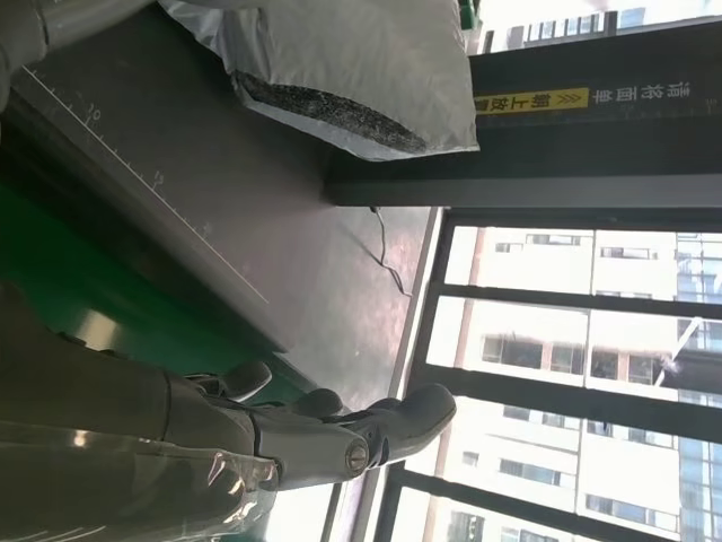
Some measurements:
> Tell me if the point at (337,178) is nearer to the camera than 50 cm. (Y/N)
Y
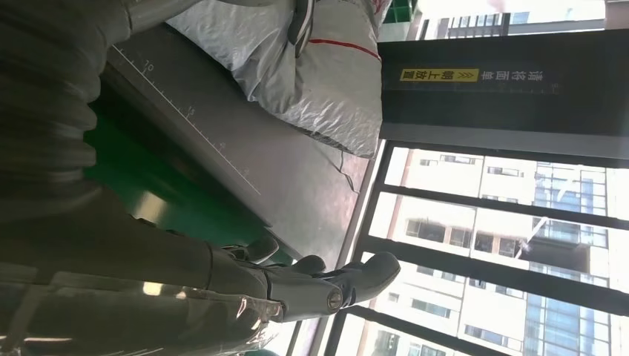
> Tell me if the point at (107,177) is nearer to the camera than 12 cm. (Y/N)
N
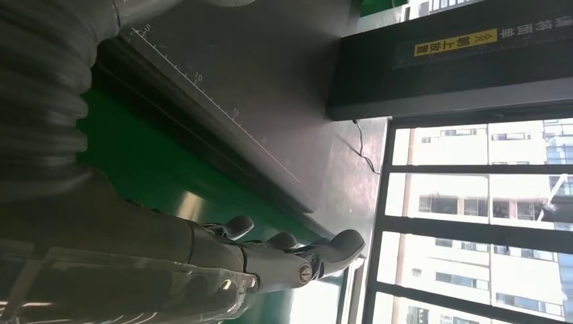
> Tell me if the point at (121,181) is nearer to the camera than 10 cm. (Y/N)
N
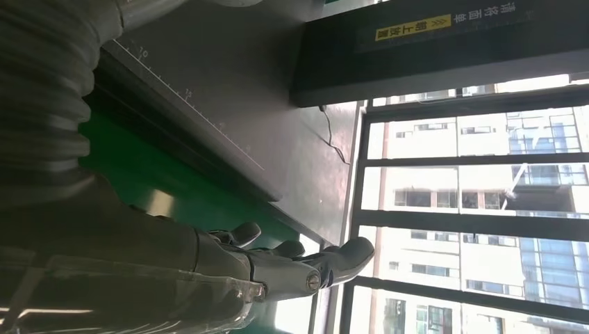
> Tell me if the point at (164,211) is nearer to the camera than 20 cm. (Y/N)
N
